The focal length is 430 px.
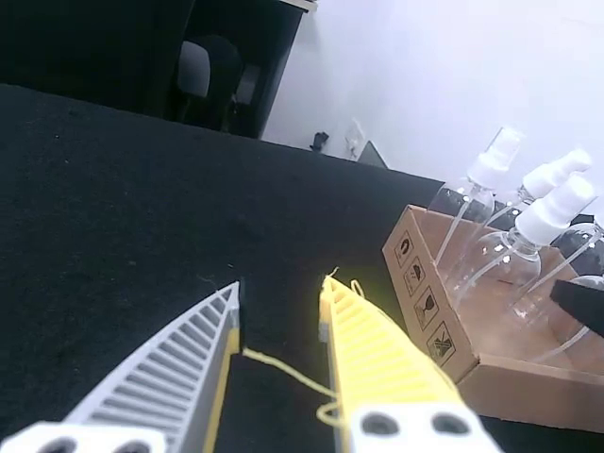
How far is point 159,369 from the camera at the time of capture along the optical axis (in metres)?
0.083

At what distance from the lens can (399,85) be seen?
137.7 cm

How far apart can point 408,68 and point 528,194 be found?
1.146 meters

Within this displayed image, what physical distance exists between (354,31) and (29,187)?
1550 mm

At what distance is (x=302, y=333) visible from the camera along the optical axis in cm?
27.8

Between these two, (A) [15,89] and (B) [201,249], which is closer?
(B) [201,249]

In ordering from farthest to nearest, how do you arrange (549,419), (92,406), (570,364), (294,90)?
(294,90) → (570,364) → (549,419) → (92,406)

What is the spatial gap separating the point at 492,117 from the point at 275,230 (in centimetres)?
83.0

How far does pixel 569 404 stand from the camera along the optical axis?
0.268 meters

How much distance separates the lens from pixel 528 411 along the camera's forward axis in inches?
10.67

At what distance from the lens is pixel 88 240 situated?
0.275m

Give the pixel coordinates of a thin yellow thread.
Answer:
(286,369)

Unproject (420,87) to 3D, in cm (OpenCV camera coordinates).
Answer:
(38.1, -39.4, 127.1)

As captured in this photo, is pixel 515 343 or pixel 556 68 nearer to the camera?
pixel 515 343

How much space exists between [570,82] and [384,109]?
0.696m

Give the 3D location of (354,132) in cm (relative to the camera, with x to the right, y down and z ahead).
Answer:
(24.6, -34.3, 166.8)

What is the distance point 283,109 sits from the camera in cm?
181.7

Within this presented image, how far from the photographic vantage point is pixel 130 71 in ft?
2.289
